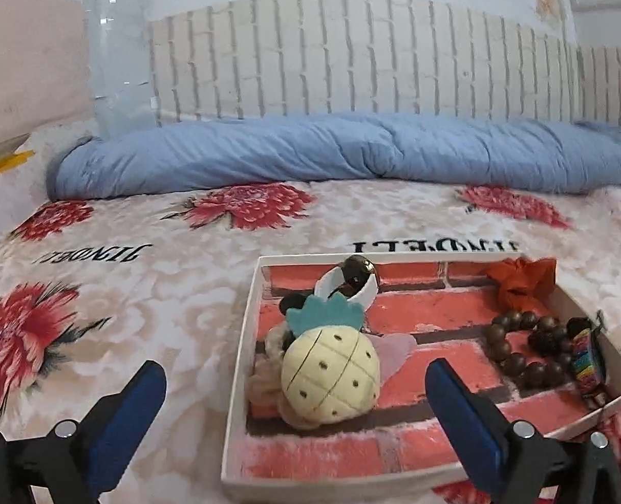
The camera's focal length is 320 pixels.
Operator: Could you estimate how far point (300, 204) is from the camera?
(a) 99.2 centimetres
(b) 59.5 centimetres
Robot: b
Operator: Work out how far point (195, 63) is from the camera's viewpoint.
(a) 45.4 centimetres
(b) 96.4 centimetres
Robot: b
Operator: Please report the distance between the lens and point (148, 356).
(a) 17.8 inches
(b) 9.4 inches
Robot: b
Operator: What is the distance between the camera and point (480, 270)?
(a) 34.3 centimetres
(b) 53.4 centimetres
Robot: a
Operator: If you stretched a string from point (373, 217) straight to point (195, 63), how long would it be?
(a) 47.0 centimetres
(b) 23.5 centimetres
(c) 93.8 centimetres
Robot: c
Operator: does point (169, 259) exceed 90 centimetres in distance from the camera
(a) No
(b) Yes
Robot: a
